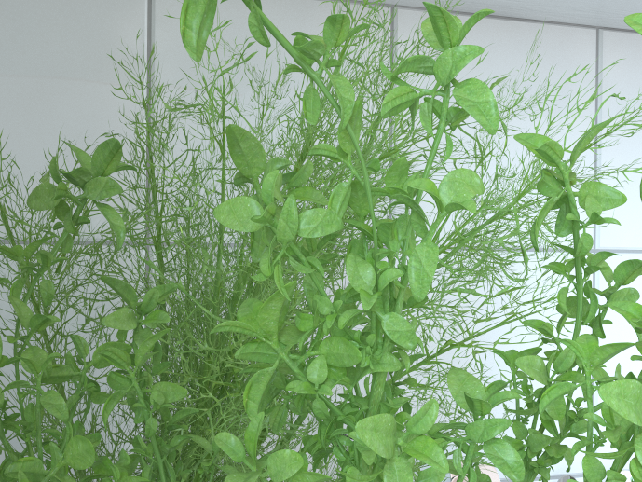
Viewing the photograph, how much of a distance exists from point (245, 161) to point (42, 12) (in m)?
0.40

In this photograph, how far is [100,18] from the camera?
1.85 ft

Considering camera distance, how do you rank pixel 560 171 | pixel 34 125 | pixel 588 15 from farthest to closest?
1. pixel 588 15
2. pixel 34 125
3. pixel 560 171

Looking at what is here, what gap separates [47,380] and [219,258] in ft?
0.48

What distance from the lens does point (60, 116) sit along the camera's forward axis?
55 centimetres

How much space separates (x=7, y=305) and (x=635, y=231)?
510 millimetres

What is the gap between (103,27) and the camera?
1.85ft

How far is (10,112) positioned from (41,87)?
0.03 m

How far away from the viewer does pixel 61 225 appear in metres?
0.21

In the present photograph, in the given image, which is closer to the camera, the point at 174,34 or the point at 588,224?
the point at 588,224

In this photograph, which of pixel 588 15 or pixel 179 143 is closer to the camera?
pixel 179 143

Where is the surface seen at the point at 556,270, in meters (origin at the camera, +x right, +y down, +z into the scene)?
(0.06, 0.01, 0.21)

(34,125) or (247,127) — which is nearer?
(34,125)

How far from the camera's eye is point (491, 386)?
8.9 inches

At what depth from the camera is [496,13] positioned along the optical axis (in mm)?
671

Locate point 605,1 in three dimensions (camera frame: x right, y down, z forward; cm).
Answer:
(21, -18, 64)

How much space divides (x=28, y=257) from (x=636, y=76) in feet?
2.10

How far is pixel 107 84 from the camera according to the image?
564 mm

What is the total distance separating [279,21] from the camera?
0.61m

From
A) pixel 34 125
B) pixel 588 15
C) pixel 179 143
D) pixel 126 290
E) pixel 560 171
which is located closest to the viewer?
pixel 560 171

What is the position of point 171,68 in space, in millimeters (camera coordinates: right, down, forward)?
(-106, -122, 581)

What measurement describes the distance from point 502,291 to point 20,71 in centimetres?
36

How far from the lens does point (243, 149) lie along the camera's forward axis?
0.21 meters
